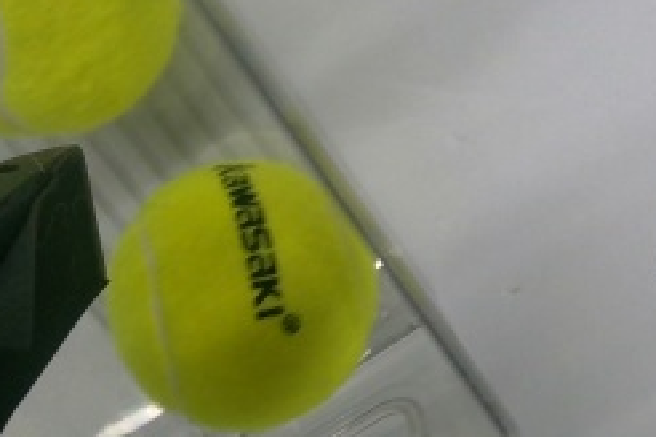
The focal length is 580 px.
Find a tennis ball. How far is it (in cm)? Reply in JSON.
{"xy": [244, 294], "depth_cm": 11.9}
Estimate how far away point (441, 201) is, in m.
0.185
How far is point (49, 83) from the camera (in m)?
0.114
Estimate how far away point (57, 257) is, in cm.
7.7
